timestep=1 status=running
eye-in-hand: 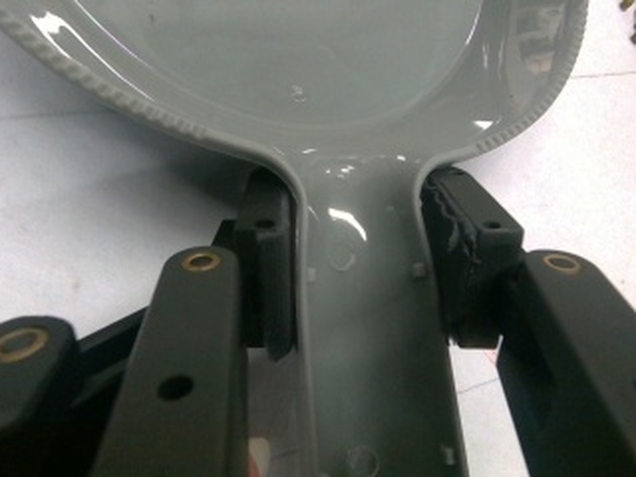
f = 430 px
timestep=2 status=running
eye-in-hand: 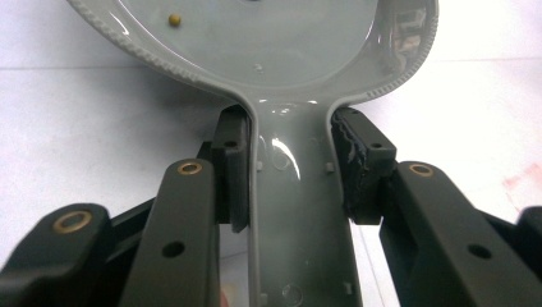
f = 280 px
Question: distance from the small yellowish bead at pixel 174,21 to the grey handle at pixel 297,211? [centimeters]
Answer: Close to 8.7 cm.

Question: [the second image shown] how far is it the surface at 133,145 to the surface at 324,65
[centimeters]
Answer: Just about 8.6 cm.

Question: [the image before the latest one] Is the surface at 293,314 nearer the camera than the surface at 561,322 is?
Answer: Nope.

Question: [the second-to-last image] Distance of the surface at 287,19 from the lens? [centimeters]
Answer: Maybe 12.2 cm.

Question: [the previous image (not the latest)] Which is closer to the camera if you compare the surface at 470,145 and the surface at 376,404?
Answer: The surface at 376,404 is closer to the camera.

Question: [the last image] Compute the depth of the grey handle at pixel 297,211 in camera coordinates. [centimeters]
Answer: 7.9 cm from the camera.

